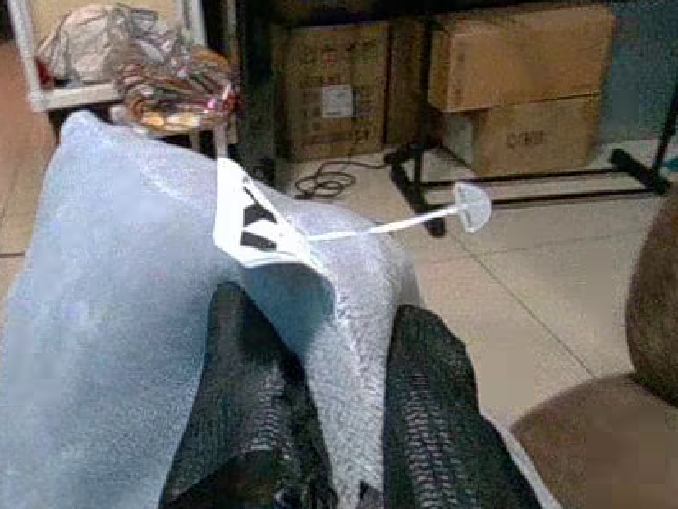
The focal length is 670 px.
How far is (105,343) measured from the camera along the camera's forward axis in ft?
0.363

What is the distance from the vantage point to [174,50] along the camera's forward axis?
152.7 centimetres

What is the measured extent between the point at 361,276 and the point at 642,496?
0.492 m

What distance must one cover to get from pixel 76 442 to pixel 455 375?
0.240 ft

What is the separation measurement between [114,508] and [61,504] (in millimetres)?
16

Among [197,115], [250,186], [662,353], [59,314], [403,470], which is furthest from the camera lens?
[197,115]

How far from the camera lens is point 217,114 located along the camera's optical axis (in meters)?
1.595

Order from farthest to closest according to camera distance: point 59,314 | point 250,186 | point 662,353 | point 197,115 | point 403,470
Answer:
point 197,115
point 662,353
point 59,314
point 250,186
point 403,470

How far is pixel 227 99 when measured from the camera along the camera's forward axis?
1.604m

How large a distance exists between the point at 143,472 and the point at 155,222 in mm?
43

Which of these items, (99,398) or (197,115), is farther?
(197,115)

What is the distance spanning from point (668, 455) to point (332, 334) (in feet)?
1.790

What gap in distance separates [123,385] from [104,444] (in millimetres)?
11

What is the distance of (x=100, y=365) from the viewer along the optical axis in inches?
4.35

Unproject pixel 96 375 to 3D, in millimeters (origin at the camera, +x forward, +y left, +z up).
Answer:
(111, 41, -21)

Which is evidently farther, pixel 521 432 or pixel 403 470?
pixel 521 432

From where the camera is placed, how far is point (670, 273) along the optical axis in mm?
565

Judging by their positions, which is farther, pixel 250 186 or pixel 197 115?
pixel 197 115

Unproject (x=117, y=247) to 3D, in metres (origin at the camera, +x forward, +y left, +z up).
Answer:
(0.122, 0.041, 0.001)

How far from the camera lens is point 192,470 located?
0.196 feet

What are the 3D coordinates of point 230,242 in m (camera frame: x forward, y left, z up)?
(0.080, 0.013, 0.001)

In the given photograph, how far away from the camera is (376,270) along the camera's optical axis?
82 millimetres

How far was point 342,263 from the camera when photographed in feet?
0.258
